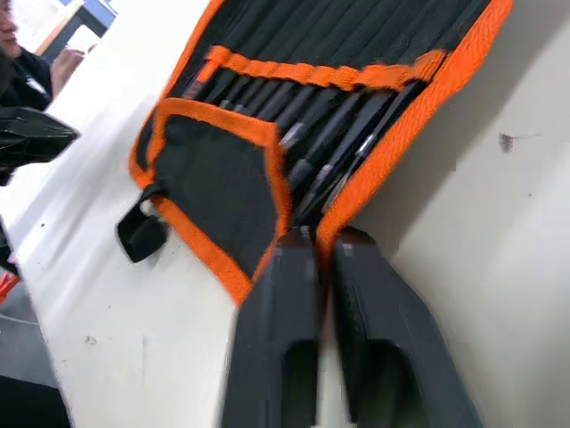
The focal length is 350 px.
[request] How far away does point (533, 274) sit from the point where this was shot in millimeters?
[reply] About 78 millimetres.
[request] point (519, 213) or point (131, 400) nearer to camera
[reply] Point (519, 213).
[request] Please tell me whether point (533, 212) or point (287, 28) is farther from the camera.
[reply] Point (287, 28).
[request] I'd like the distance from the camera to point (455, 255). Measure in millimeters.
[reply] About 89 millimetres.
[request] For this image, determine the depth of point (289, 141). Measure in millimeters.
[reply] About 130 millimetres.
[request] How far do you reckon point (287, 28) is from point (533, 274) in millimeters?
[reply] About 158 millimetres.
